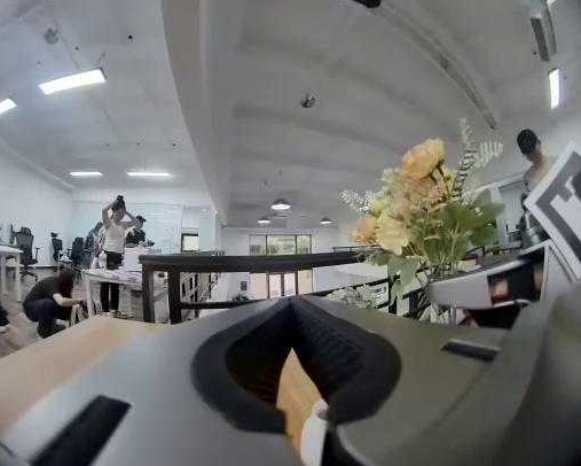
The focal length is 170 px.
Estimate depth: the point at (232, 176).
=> 5.19 metres.
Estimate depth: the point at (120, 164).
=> 3.76 metres.
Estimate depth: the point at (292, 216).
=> 6.23 metres.
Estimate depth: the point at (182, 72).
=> 0.92 metres.
